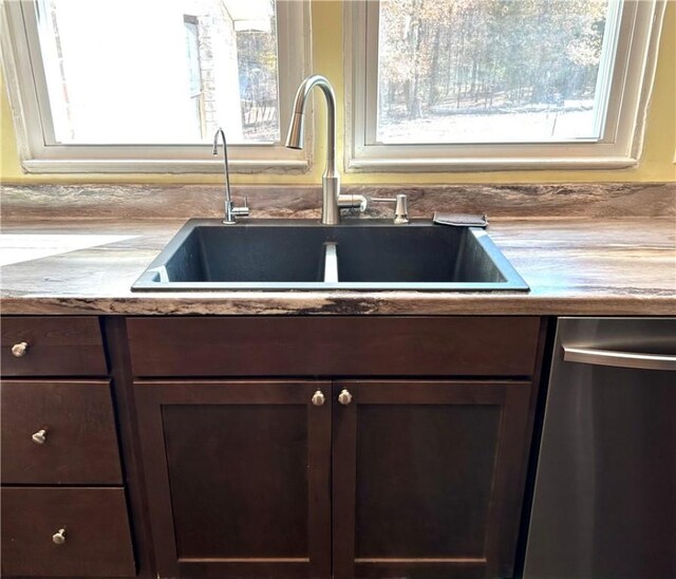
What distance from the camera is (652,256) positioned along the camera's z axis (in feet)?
4.18

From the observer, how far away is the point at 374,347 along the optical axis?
1.08m

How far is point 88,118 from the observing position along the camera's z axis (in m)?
1.64

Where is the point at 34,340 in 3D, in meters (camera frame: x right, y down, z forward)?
(-0.61, 0.10, 1.08)

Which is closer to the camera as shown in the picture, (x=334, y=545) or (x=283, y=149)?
(x=334, y=545)

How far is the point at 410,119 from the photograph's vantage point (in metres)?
1.62

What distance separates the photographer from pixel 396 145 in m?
1.62

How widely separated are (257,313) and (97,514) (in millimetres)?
637

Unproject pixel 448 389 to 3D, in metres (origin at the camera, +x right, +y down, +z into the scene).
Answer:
(0.23, 0.21, 1.11)

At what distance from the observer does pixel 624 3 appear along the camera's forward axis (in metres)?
1.48

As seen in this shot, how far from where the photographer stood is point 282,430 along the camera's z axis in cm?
115

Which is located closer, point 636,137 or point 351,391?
point 351,391

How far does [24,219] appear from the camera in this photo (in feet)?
5.35

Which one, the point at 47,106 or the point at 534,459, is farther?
the point at 47,106

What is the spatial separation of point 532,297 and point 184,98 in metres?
1.19

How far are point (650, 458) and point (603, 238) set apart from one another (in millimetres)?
575

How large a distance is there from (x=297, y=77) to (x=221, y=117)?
26 centimetres

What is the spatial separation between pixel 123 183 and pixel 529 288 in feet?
4.02

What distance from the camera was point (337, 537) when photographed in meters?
1.25

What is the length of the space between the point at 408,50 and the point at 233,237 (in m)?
0.74

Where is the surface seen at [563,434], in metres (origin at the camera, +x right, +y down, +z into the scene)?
(0.48, 0.31, 1.13)
